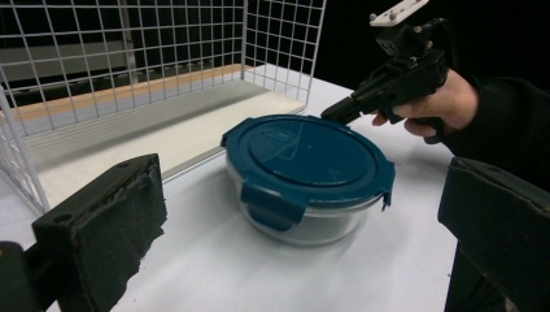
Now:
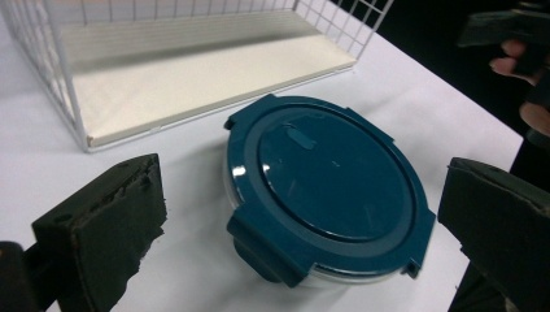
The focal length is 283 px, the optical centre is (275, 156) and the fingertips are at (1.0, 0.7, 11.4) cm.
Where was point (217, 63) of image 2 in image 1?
[178, 133]
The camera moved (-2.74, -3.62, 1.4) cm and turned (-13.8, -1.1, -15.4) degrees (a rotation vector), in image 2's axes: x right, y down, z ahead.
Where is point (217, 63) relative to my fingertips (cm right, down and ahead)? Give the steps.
Match in image 1: (178, 133)
Lens distortion: small
Without the rotation = (178, 133) rotated by (13.8, 1.1, 15.4) degrees = (198, 36)
Parallax in y = 36 − 63 = -27 px
Pixels from centre = 36 − 156 = -120 px
Depth = (focal length × move down − pixels from centre × move ahead) ÷ parallax = (283 × (-3.62) − (-120) × 1.4) ÷ (-27) = (-1024.46 − (-168)) ÷ (-27) = -856.46 ÷ (-27) = 31.7 cm
Right of the camera = (x − centre x) × depth ÷ focal length = (217 − 275) × 31.7 ÷ 283 = -6.5 cm
Down from the camera = (y − centre y) × depth ÷ focal length = (63 − 156) × 31.7 ÷ 283 = -10.4 cm
Offset = (right, down, depth) − fingertips = (-6.5, -10.4, 31.7) − (1.0, 0.7, 11.4) = (-7.5, -11.1, 20.3) cm
Is that point where the fingertips would close? no
